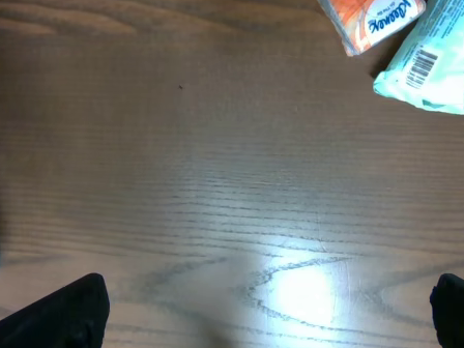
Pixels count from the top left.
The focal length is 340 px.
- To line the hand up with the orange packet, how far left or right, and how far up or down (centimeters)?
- The gripper is lined up with the orange packet once it moves 6.4cm right and 7.2cm up.
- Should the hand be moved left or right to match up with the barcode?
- Relative to my fingers, the barcode is on my right.
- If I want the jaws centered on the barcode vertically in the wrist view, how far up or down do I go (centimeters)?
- The gripper's vertical error to the barcode, expressed in its own frame, is 4.5cm up.
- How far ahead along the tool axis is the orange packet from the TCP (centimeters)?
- The approach depth from the fingertips to the orange packet is about 16.0cm.
